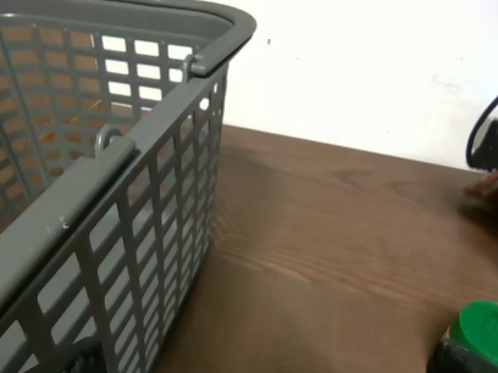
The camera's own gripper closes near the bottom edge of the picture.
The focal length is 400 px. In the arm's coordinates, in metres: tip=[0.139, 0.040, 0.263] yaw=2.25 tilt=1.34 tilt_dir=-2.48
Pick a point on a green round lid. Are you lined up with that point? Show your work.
Green round lid: at (490, 329)
Spot straight below the gripper: below the image
Error right in the image ≈ 0.213 m
Error up in the image ≈ 0.154 m
Image right, in the arm's axes = (cos(yaw), sin(yaw)) = (cos(2.25), sin(2.25)) = (-0.628, 0.778)
Image up, in the arm's axes = (-sin(yaw), cos(yaw)) = (-0.778, -0.628)
Move = error right · image right + error up · image up = 0.213 · (-0.628, 0.778) + 0.154 · (-0.778, -0.628) = (-0.254, 0.069) m
New position = tip + move = (0.139, 0.040) + (-0.254, 0.069) = (-0.115, 0.109) m
Length of the move = √((-0.254)² + 0.069²) = 0.263 m
Lined up (within 0.02 m)? 0.263 ≥ 0.02, so no
